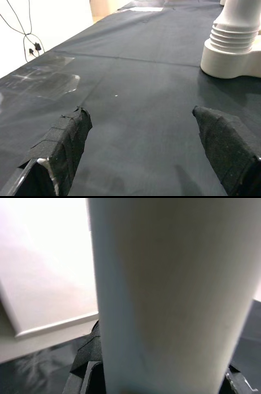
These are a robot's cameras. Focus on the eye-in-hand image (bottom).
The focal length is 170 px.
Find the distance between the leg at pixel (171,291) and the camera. 4.5 centimetres
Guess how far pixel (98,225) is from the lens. 4.3 centimetres
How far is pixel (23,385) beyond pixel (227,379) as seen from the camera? 23.3 centimetres
